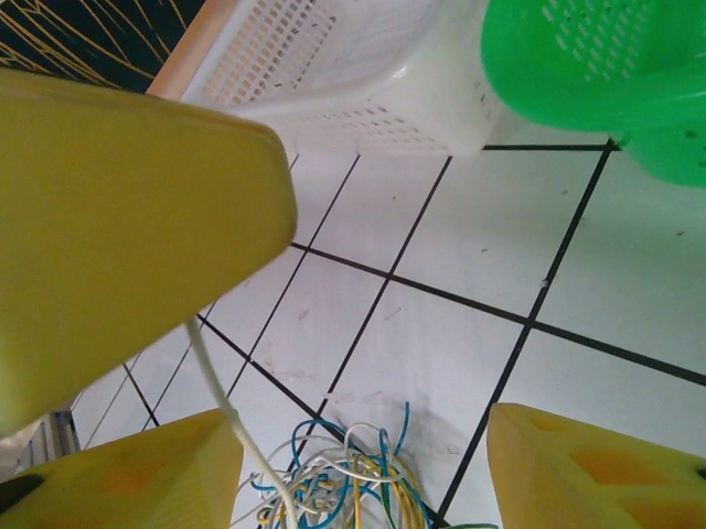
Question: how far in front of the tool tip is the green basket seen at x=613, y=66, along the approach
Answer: Roughly 0.157 meters

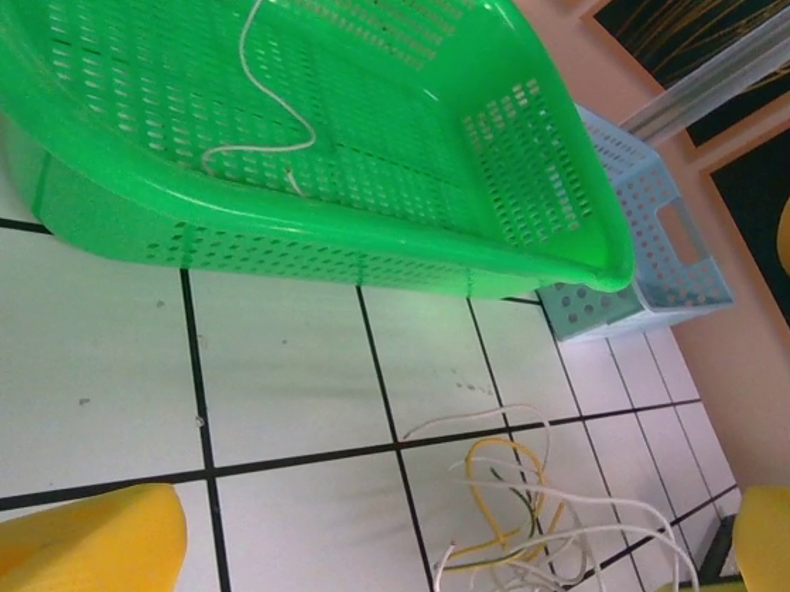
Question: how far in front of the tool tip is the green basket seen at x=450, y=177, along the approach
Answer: Roughly 0.375 meters

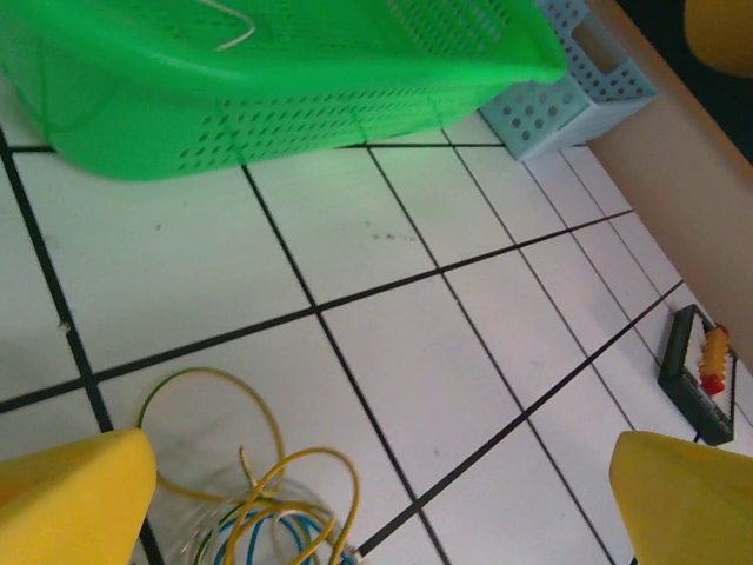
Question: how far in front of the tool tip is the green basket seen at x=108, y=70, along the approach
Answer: Roughly 0.058 meters

